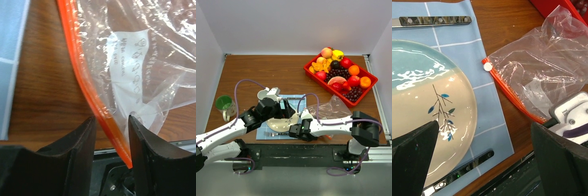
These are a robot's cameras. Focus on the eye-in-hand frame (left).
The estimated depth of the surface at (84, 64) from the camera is 5.6 inches.
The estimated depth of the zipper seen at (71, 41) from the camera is 5.3 inches.
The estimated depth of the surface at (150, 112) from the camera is 8.9 inches.
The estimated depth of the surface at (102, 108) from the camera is 5.6 inches.
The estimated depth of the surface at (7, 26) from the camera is 4.8 inches.
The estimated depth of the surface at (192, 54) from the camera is 9.5 inches.
